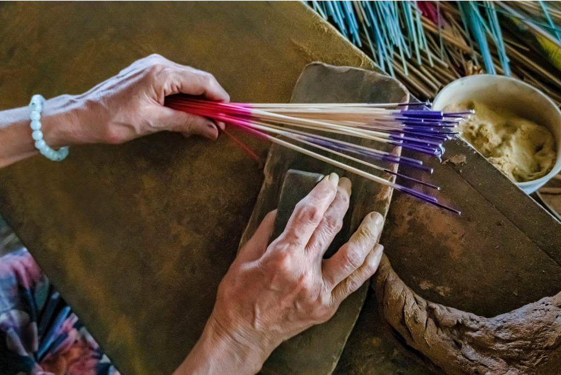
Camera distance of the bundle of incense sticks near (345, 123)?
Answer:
49.6 centimetres
